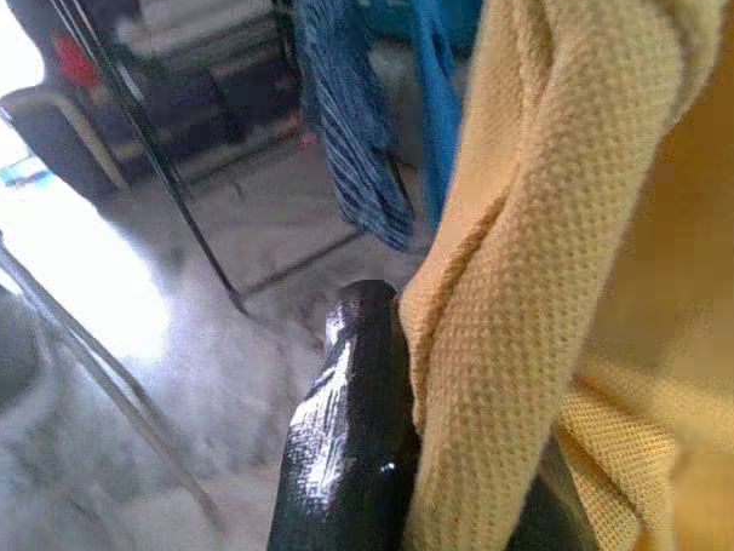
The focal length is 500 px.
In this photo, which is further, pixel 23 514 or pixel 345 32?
pixel 23 514

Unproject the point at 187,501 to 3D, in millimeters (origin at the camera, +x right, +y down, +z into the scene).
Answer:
(-339, 427, 919)

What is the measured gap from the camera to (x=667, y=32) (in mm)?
58

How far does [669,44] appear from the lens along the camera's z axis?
0.058 m

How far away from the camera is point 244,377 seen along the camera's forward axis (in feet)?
3.631

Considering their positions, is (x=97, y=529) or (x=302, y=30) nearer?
(x=302, y=30)

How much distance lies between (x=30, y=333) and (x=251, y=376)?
451 mm

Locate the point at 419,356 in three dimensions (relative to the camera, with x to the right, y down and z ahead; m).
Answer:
(0.006, 0.010, 0.061)

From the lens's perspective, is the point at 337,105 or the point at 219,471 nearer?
the point at 337,105

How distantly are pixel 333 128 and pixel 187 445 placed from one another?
2.325ft

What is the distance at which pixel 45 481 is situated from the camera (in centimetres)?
101.2

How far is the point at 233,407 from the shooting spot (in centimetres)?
105.0

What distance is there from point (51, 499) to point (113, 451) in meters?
0.134

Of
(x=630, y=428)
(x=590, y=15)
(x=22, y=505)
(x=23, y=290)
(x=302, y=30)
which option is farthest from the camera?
(x=22, y=505)

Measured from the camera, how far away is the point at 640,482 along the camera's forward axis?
86mm

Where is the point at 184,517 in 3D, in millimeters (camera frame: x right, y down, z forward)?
(-336, 447, 899)

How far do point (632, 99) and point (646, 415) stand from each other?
5.9cm

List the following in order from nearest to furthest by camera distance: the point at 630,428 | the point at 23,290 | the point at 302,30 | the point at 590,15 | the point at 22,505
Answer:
the point at 590,15
the point at 630,428
the point at 302,30
the point at 23,290
the point at 22,505

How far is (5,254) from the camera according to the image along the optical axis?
816mm

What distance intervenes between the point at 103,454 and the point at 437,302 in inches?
46.59

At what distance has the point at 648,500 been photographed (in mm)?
87

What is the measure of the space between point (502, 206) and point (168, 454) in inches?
38.29

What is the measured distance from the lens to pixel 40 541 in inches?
36.26
